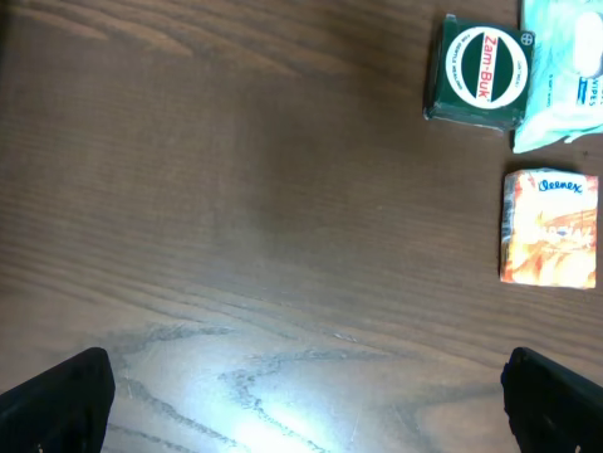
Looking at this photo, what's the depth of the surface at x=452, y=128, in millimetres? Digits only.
288

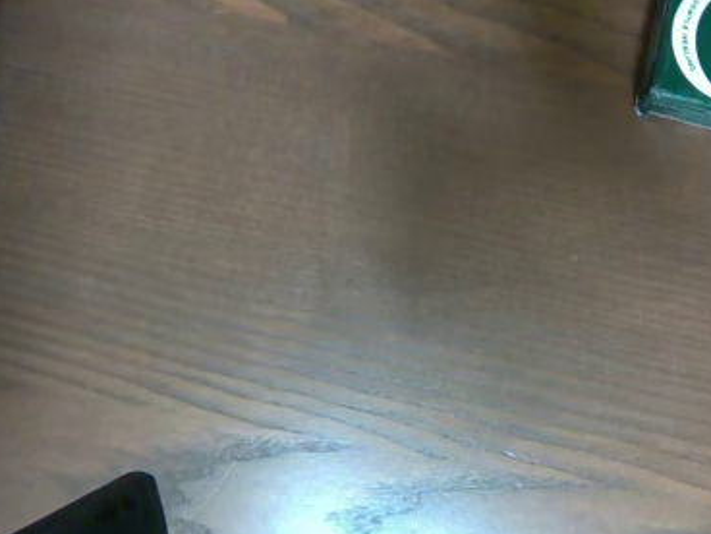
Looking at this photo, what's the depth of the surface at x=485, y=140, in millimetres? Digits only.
283

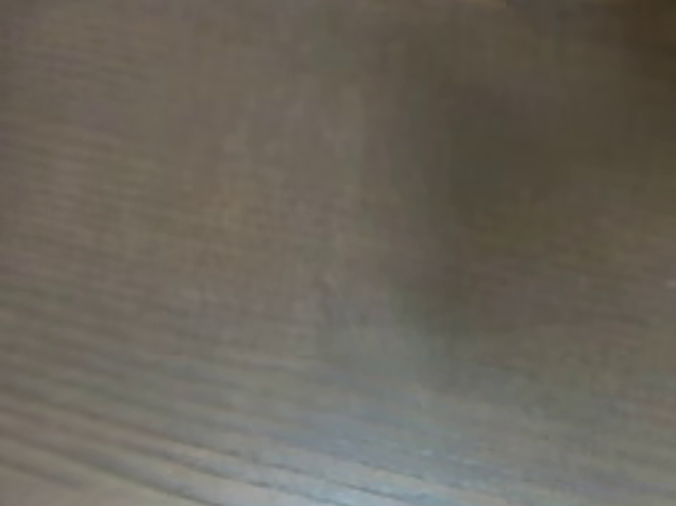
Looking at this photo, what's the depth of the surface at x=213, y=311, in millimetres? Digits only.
293

